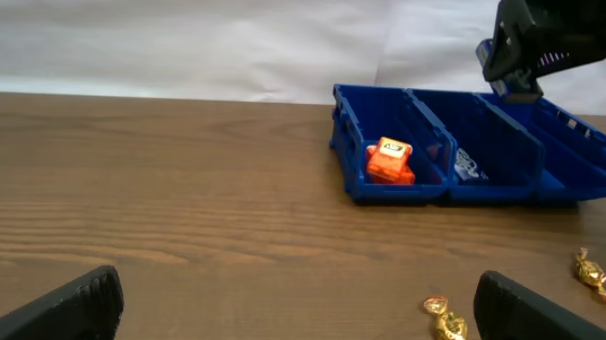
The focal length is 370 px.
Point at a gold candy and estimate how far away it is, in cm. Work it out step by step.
Position in the image: (450, 325)
Opposite edges: (434, 336), (465, 323)
Span in pixels = sqrt((465 - 434)^2 + (336 - 323)^2) = 34 px
Actual span: about 2.6 cm
Depth = focal length * actual span / span in pixels = 370 * 2.6 / 34 = 28.3 cm
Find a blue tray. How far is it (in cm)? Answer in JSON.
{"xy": [516, 145], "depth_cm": 41.4}
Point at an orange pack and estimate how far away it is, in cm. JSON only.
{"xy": [392, 151], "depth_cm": 41.0}
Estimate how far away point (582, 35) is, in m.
0.29
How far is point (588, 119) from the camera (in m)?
0.67
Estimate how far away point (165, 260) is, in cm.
31.6
